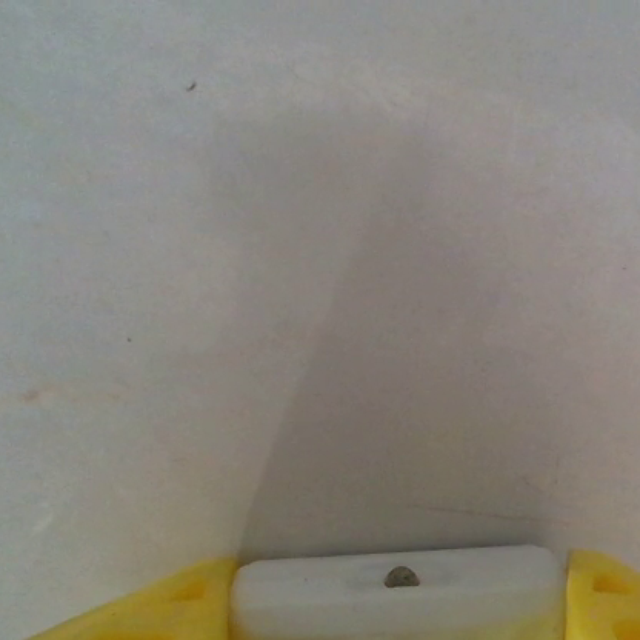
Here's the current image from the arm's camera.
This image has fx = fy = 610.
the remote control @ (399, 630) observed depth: 0.081 m
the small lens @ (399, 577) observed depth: 0.086 m
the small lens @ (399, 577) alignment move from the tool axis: Right 0.000 m; up 0.008 m
